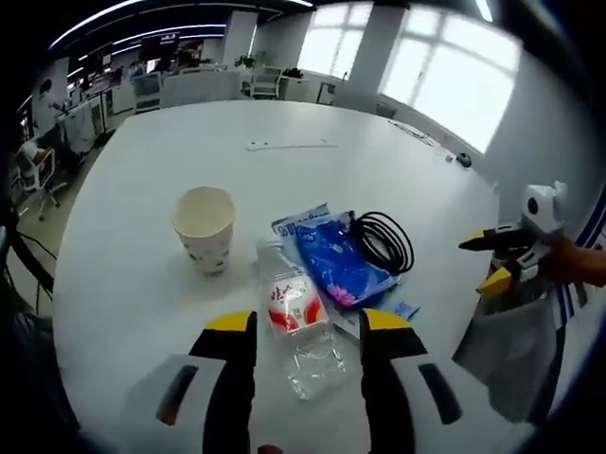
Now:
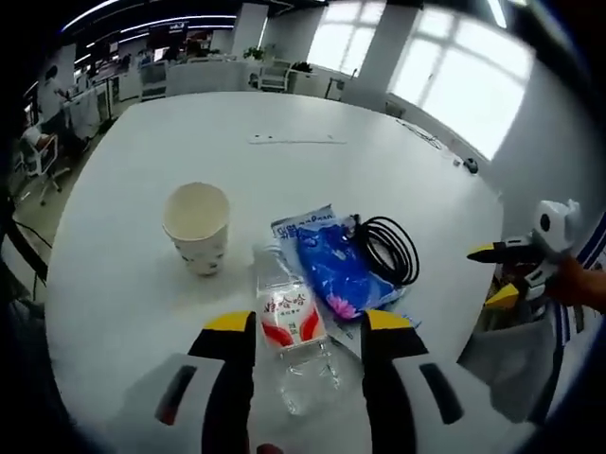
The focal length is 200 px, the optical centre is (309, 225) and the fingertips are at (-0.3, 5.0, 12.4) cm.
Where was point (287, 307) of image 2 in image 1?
[290, 294]
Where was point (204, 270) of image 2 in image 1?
[210, 268]
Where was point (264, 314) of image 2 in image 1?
[270, 302]
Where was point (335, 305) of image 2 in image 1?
[335, 294]
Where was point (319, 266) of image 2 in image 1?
[318, 259]
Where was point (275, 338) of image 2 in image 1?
[280, 323]
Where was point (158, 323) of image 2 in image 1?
[166, 321]
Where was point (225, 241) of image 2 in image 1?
[231, 239]
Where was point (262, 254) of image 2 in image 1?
[265, 250]
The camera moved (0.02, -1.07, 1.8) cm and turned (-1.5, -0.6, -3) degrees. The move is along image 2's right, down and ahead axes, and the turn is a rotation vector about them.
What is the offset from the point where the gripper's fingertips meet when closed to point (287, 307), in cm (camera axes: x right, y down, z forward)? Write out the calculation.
In image 1: (290, 294)
Lens distortion: too large to triangulate
Estimated depth ≈ 14.7 cm
Right of the camera ≈ -1.7 cm
Down from the camera ≈ 6.4 cm
From the fingertips = (right, down, depth) − fingertips = (-1.7, 6.4, 14.7) − (-0.3, 5.0, 12.4) = (-1.4, 1.4, 2.3) cm
If I closed now, would that point be between the fingertips? no
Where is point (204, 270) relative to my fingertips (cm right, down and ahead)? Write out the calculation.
In image 1: (210, 268)
Lens distortion: too large to triangulate
Estimated depth ≈ 18.6 cm
Right of the camera ≈ -11.1 cm
Down from the camera ≈ 4.8 cm
From the fingertips = (right, down, depth) − fingertips = (-11.1, 4.8, 18.6) − (-0.3, 5.0, 12.4) = (-10.8, -0.2, 6.2) cm
If I closed now, would that point be between the fingertips? no
